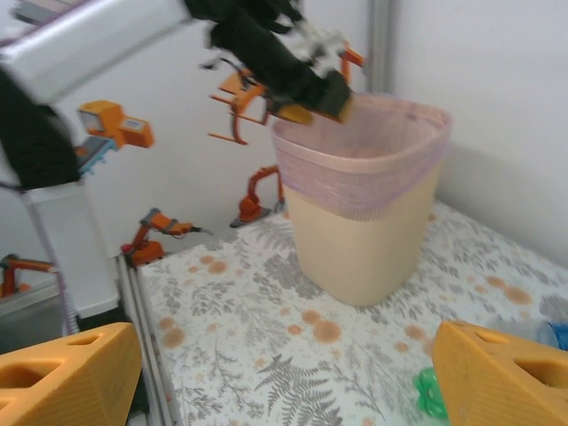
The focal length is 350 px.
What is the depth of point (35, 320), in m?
0.68
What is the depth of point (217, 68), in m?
0.74
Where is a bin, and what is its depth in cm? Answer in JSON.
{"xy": [359, 177], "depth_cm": 45.6}
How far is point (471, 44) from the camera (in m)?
0.72
